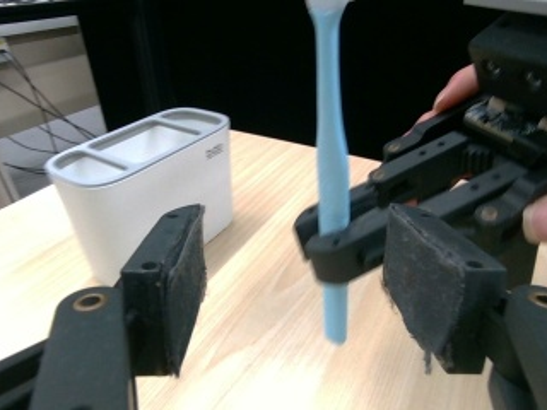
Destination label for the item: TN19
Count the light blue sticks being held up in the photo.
One
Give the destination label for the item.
TN19
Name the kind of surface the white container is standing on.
A light wooden tabletop
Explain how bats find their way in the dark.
Most bats use echolocation, making high-pitched calls and listening for the echoes.
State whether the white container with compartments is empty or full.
Empty
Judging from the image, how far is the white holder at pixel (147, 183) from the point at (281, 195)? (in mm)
192 mm
